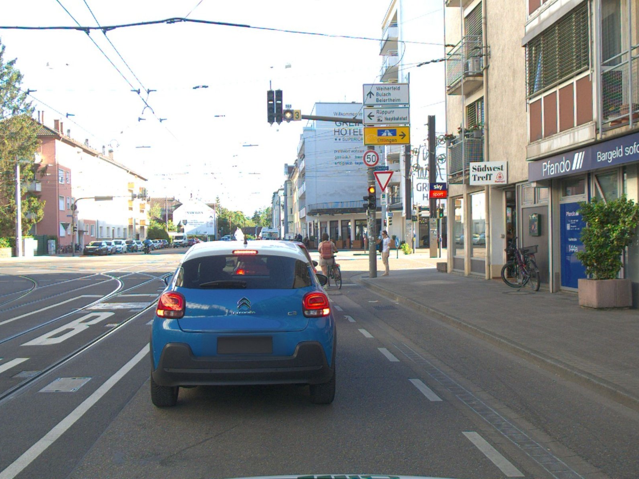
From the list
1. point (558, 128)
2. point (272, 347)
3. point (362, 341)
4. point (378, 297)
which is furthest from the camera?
point (378, 297)

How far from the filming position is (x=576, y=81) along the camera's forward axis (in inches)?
496

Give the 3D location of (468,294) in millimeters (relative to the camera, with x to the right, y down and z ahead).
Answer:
(3463, 1219, 15062)

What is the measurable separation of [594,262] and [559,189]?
3447 mm

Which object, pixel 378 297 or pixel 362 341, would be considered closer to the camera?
pixel 362 341

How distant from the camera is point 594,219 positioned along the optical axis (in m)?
11.6

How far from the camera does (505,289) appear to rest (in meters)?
15.8

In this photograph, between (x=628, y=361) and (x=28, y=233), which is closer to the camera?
(x=628, y=361)

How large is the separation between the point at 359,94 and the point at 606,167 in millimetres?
12180

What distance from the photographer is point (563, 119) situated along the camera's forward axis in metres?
13.2

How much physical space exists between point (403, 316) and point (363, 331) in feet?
6.39

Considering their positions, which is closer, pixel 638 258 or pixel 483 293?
pixel 638 258

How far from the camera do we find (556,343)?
842cm

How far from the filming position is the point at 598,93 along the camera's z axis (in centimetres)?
1179

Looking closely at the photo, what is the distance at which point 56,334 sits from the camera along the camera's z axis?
404 inches

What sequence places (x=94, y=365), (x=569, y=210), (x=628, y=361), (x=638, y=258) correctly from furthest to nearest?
(x=569, y=210) → (x=638, y=258) → (x=94, y=365) → (x=628, y=361)

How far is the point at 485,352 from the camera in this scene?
8624 millimetres

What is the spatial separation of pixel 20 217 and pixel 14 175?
3829 mm

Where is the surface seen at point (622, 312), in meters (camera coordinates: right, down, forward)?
(5.06, 1.16, 10.81)

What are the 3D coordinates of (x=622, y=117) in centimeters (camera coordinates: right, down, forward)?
(516, -198, 1100)

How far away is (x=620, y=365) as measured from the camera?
7.02 meters

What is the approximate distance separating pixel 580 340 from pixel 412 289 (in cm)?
858

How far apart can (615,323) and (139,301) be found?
10.3 m
